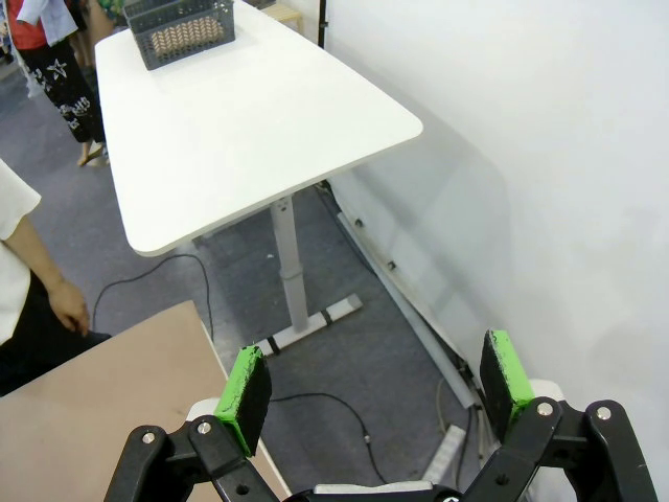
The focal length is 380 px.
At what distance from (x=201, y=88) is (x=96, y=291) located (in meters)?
1.150

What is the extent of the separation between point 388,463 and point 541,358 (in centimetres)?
59.5

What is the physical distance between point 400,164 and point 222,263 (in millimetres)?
854

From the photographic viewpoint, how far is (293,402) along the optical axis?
1.200 metres

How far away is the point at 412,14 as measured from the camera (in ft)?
2.591

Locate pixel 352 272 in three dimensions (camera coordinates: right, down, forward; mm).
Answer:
(69, 54, 1478)

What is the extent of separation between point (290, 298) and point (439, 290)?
0.473 metres

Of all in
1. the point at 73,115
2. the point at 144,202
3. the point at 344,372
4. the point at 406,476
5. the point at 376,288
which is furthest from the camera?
the point at 73,115

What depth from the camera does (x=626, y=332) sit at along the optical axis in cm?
57.4

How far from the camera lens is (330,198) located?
1673 mm

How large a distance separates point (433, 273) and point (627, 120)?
31.19 inches

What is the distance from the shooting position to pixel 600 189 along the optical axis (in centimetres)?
55.1

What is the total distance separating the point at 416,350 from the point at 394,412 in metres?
0.238

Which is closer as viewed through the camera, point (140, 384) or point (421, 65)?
point (140, 384)

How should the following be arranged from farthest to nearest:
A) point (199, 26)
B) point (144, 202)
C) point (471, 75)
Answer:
point (199, 26) → point (471, 75) → point (144, 202)

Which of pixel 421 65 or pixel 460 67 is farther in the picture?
pixel 421 65

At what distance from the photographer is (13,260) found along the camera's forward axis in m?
0.540

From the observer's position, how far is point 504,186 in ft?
2.555

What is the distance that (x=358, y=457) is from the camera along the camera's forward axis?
109.9 centimetres

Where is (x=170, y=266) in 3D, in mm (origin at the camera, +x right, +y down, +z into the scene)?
(-709, 33, 1531)

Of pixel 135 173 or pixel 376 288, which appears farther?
pixel 376 288

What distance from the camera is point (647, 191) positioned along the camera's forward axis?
0.459 metres

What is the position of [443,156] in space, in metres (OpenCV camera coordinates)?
(0.279, -0.263, 0.922)
